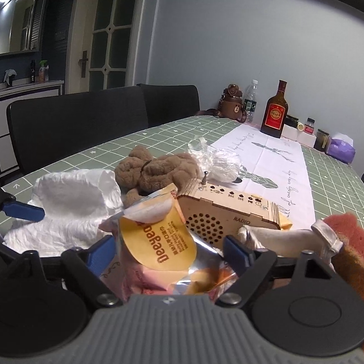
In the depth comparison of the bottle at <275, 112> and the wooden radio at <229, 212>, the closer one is the wooden radio.
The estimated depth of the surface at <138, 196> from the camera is 28 cm.
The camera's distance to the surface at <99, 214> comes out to 20 cm.
